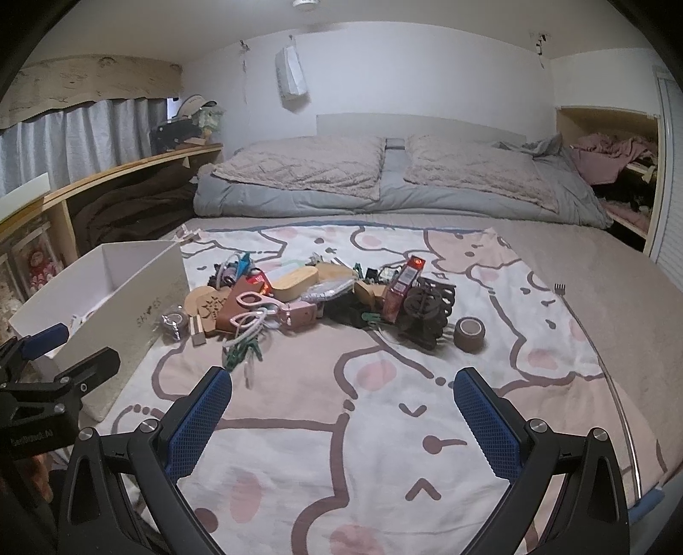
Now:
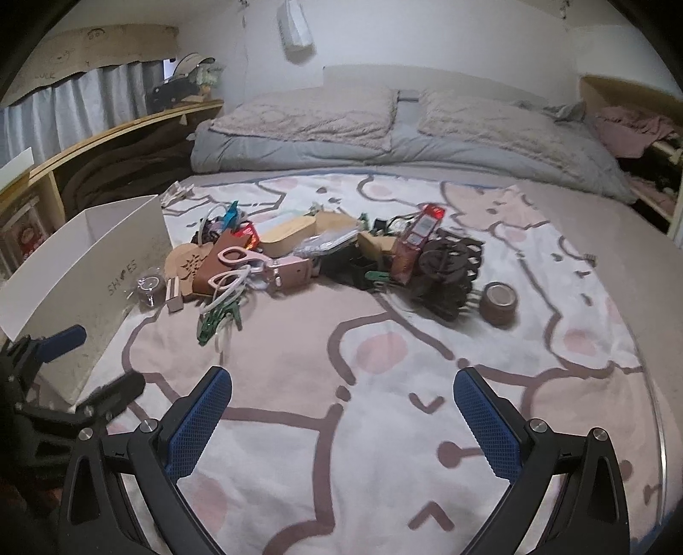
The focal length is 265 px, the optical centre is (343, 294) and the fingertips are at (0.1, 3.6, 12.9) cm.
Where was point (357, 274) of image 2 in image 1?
[354, 315]
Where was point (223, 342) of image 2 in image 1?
[248, 371]
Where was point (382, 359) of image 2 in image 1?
[377, 380]
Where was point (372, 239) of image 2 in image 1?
[365, 287]
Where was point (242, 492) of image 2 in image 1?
[275, 481]
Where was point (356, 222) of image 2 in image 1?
[352, 272]
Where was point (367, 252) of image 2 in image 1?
[362, 298]
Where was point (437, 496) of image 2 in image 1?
[426, 475]
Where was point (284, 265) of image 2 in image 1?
[295, 309]
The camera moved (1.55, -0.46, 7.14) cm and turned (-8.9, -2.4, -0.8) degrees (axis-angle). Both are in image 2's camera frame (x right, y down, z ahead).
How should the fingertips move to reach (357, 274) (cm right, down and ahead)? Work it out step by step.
In image 1: (354, 315)
Lens distortion: small
Corrected for the turn = (354, 315) rotated by (8.9, 2.4, 0.8) degrees = (365, 274)
Shift in x = 365 - 357 = 8 px, too small to triangulate
Estimated depth ~ 29.6 cm
Right of the camera = (x - centre x) * depth / focal length = (357 - 343) * 29.6 / 265 = 1.6 cm
Down from the camera = (y - centre y) * depth / focal length = (274 - 294) * 29.6 / 265 = -2.2 cm
From the fingertips = (right, down, depth) - fingertips = (1.6, -2.2, 29.6) - (0.1, 3.6, 12.9) = (1.5, -5.8, 16.7) cm
Would the fingertips close on that exact spot? no
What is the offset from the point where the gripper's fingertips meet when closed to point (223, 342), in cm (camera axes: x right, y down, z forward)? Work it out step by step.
In image 1: (248, 371)
Lens distortion: small
Corrected for the turn = (248, 371) rotated by (8.9, 2.4, 0.8) degrees = (262, 326)
Shift in x = 262 - 223 = 39 px
Pixels from centre = 262 - 343 = -81 px
Depth = (focal length * move right - pixels from centre * move ahead) / shift = (265 * 1.55 - (-81) * 7.14) / 39 = (410.75 - (-578.34)) / 39 = 989.09 / 39 = 25.4 cm
Right of the camera ~ -12.6 cm
Down from the camera ~ 5.1 cm
From the fingertips = (right, down, depth) - fingertips = (-12.6, 5.1, 25.4) - (0.1, 3.6, 12.9) = (-12.7, 1.5, 12.5) cm
Would the fingertips close on that exact spot? no
